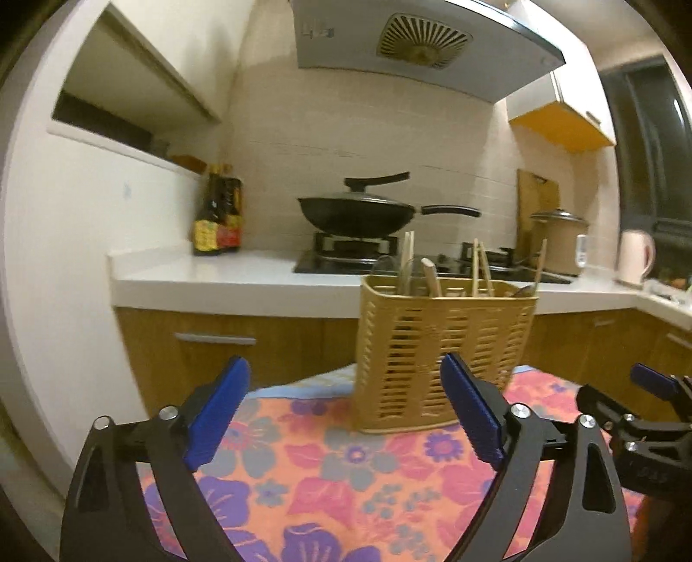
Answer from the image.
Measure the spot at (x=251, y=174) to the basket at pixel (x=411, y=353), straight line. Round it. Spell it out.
ninety centimetres
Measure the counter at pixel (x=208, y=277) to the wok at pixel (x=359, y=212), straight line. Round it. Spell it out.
thirty-four centimetres
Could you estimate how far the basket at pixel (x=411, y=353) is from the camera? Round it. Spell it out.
twenty-one centimetres
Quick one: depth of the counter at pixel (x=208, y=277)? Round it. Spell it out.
forty centimetres
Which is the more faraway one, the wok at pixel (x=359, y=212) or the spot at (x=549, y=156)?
the spot at (x=549, y=156)
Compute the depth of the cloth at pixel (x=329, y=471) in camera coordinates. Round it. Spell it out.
eighteen centimetres
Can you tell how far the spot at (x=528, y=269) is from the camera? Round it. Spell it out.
seventy-three centimetres
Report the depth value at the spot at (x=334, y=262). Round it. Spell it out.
fifty-nine centimetres
